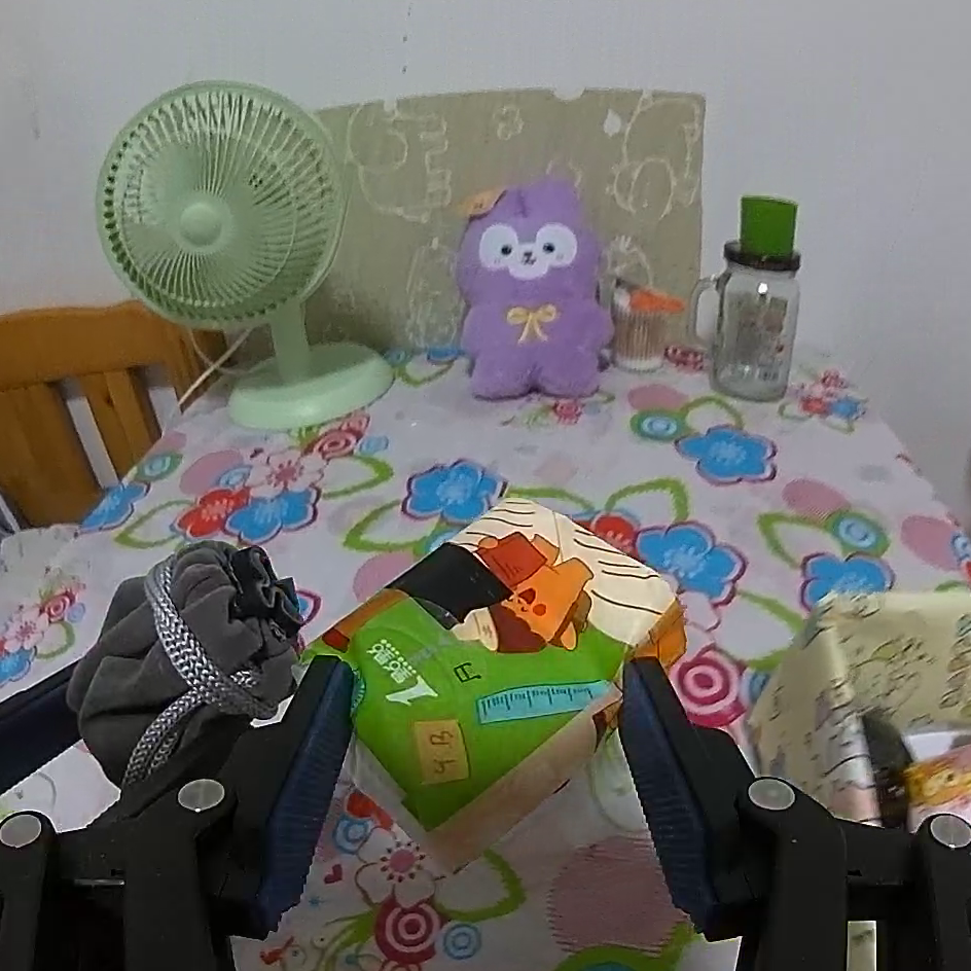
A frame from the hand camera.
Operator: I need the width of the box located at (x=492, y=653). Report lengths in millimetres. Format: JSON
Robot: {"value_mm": 75}
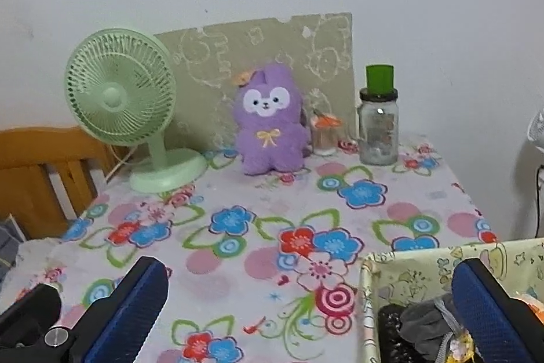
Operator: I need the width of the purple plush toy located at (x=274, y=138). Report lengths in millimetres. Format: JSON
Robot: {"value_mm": 129}
